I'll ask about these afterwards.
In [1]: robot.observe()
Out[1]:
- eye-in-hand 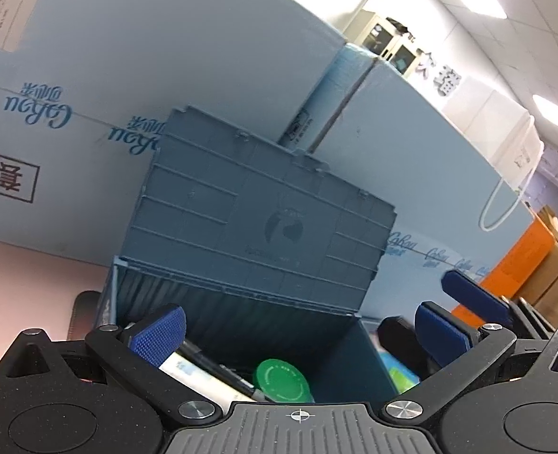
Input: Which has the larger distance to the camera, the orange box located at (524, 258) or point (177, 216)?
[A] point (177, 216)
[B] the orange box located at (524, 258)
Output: [B]
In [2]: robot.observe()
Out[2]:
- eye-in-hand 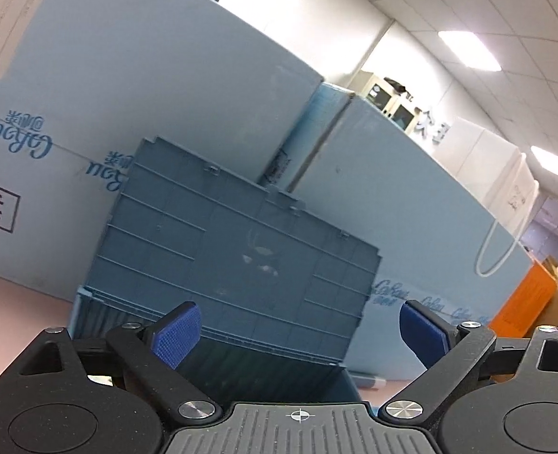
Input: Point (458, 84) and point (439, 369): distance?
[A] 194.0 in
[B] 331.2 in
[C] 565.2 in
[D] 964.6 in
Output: [A]
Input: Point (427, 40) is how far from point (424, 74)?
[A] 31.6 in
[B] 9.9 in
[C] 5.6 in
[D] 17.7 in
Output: [D]
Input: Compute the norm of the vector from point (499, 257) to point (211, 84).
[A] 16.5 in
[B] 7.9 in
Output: [A]
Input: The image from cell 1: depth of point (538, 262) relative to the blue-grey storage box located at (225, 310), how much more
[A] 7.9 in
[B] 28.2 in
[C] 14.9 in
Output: [C]
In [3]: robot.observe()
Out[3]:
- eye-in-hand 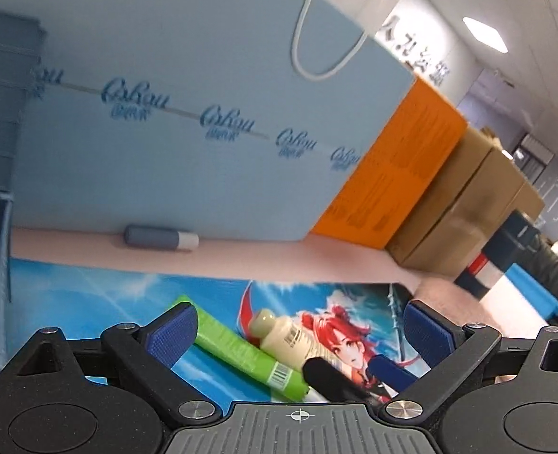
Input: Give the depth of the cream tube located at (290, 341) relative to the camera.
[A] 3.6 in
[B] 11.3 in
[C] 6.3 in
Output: [B]
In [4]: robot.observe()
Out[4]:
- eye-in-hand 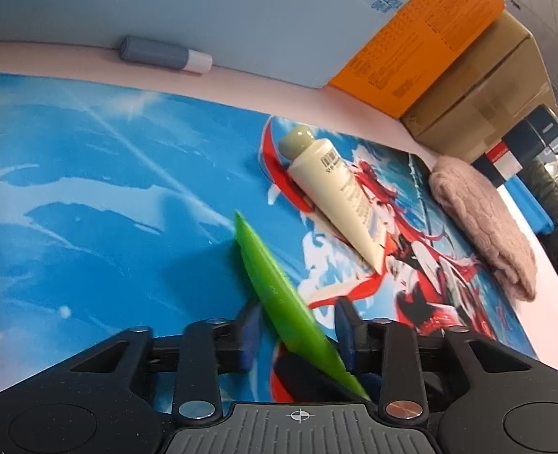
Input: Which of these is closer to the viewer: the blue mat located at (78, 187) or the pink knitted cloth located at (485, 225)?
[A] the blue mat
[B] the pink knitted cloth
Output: [A]
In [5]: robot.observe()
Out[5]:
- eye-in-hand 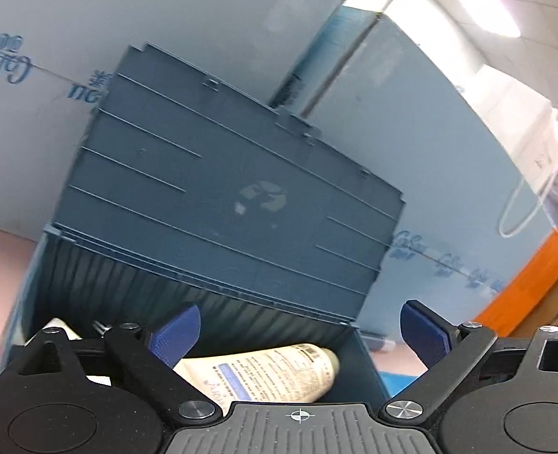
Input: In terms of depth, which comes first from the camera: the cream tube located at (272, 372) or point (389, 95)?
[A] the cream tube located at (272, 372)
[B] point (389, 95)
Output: [A]
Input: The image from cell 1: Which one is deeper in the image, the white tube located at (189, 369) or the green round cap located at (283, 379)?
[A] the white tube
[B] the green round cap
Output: [B]
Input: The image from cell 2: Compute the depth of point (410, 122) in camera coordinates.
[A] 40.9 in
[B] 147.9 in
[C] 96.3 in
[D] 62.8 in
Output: [B]
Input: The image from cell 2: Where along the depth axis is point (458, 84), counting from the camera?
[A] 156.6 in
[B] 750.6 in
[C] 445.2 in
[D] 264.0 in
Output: [A]
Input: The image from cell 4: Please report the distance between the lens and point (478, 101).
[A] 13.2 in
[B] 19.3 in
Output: [B]
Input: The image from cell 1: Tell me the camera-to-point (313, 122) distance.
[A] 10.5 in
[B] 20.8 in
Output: [A]
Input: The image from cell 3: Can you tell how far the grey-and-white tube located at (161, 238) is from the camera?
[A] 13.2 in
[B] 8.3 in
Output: [A]
